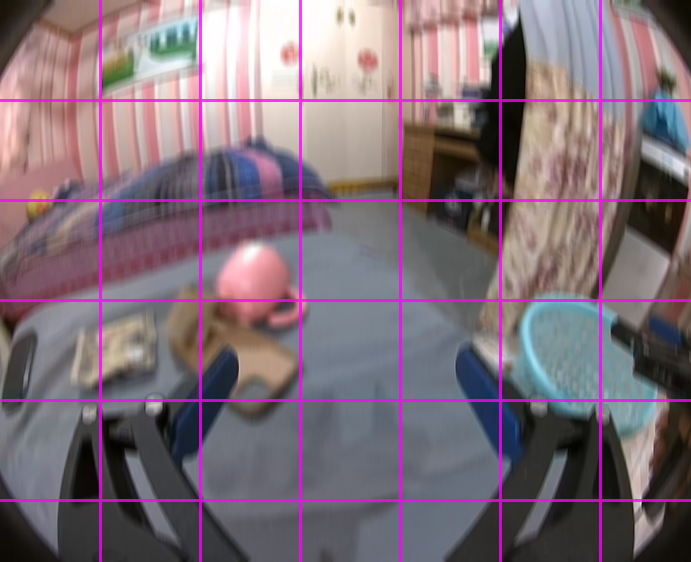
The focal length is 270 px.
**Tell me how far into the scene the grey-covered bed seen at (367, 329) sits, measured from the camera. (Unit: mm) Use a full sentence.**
The grey-covered bed seen at (367, 329) lies at roughly 277mm from the camera.

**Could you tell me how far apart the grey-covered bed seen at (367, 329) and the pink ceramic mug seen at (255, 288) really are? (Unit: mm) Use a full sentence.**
In the real scene, the grey-covered bed seen at (367, 329) and the pink ceramic mug seen at (255, 288) are separated by 124mm, point to point.

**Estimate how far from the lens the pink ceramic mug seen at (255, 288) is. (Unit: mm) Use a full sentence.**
The camera is separated from the pink ceramic mug seen at (255, 288) by 262mm.

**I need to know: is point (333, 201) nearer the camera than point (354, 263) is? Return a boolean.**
false

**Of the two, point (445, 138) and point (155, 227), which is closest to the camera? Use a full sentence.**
Between point (445, 138) and point (155, 227), the one more in the foreground is point (155, 227).

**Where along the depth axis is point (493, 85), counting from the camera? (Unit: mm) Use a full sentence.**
The camera sees point (493, 85) at a depth of 916mm.

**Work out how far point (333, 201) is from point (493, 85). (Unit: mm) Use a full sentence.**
The distance of point (333, 201) from point (493, 85) is about 1020mm.

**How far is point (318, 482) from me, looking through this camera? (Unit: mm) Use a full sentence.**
The photo places point (318, 482) at a depth of 145mm.

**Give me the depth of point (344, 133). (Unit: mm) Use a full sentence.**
In this image, the depth of point (344, 133) is roughly 2274mm.

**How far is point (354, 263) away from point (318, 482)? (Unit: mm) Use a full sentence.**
Taking depth into account, point (354, 263) and point (318, 482) are 290mm apart.

